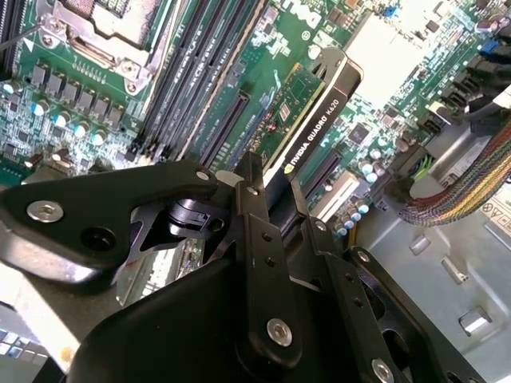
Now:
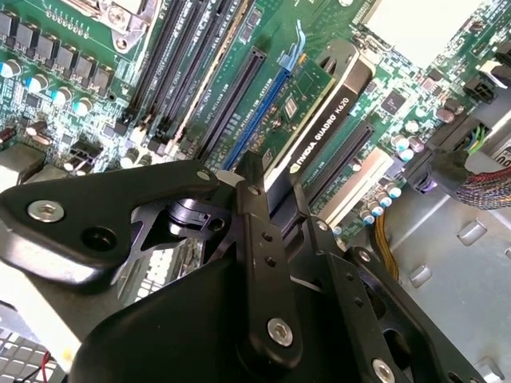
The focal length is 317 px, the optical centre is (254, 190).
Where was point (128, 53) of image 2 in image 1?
[137, 95]
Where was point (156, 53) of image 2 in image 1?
[159, 95]
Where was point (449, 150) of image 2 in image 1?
[404, 175]
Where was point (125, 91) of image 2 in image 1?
[134, 124]
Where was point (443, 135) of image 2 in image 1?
[400, 162]
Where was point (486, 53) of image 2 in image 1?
[433, 96]
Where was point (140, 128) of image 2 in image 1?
[145, 156]
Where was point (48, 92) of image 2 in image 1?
[71, 125]
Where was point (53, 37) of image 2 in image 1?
[76, 82]
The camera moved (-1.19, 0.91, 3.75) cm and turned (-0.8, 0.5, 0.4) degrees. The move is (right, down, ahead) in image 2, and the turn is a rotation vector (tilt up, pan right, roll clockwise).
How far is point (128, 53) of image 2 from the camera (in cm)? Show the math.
In image 1: (137, 95)
Lens distortion: small
Corrected for the turn = (137, 95) rotated by (0.8, -0.5, -0.4) degrees = (133, 91)
Shift in y = 91 − 53 = 38 px
Pixels from centre = 91 − 190 = -99 px
Depth = (focal length × move down − pixels from centre × move ahead) ÷ shift = (317 × 0.91 − (-99) × 3.75) ÷ 38 = (288.47 − (-371.25)) ÷ 38 = 659.72 ÷ 38 = 17.4 cm
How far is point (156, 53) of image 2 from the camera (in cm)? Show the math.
In image 1: (159, 95)
Lens distortion: small
Corrected for the turn = (159, 95) rotated by (0.8, -0.5, -0.4) degrees = (155, 91)
Shift in y = 91 − 53 = 38 px
Pixels from centre = 91 − 190 = -99 px
Depth = (focal length × move down − pixels from centre × move ahead) ÷ shift = (317 × 0.91 − (-99) × 3.75) ÷ 38 = (288.47 − (-371.25)) ÷ 38 = 659.72 ÷ 38 = 17.4 cm
